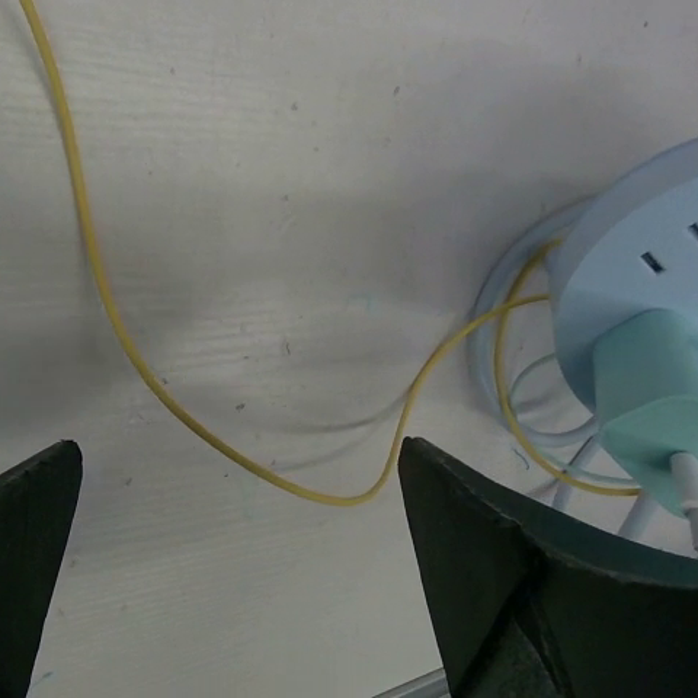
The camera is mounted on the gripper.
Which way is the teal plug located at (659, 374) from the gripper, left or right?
Right
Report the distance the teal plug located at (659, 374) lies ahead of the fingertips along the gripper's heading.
Approximately 0.015 m
